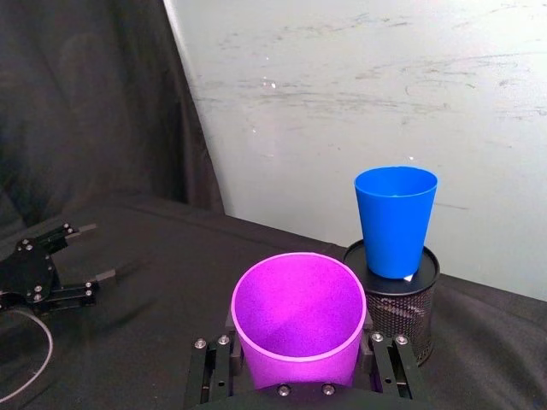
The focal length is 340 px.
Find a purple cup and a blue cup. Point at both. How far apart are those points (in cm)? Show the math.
Purple cup: at (299, 305), depth ~ 16.9 cm
Blue cup: at (396, 239), depth ~ 25.8 cm
Offset across the image ~ 8.5 cm
Depth offset = 25.8 - 16.9 = 8.9 cm
Total distance = sqrt(offset across the image**2 + depth offset**2) = sqrt(8.5**2 + 8.9**2) = 12.3 cm
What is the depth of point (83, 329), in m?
0.415
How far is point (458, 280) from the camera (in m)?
0.401
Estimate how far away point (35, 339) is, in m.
0.410
